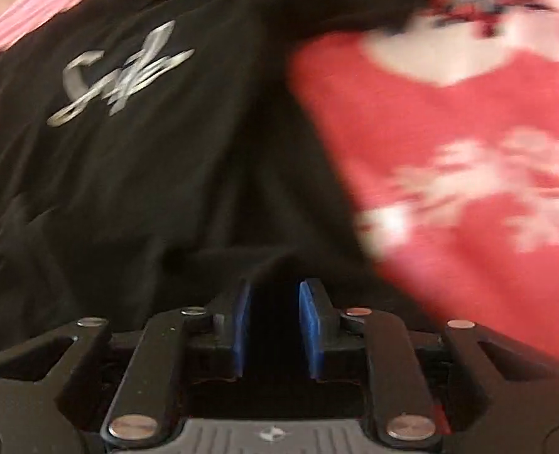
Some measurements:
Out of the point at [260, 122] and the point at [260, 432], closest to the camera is the point at [260, 432].
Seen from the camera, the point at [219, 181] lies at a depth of 27.9 cm.
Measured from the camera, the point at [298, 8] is 34.4 cm away.
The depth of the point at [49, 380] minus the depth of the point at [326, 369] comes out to -2.7 cm.
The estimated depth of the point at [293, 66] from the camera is 33.5 cm.
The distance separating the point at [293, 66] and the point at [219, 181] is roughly 11.7 cm.
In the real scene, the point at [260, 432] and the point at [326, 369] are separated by 3.6 cm, point to point.
